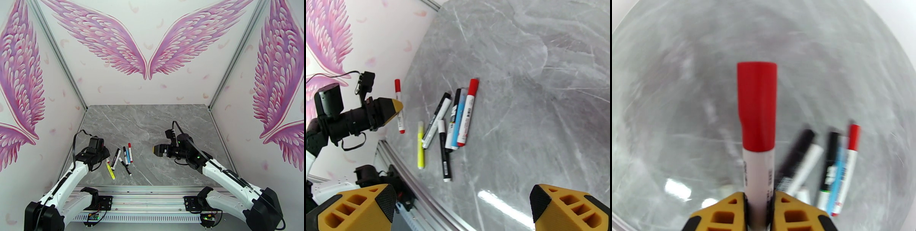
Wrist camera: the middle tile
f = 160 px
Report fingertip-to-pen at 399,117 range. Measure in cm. 34.2
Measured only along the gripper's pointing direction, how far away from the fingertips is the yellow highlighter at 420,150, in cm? 26.5
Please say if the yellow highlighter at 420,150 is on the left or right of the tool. left
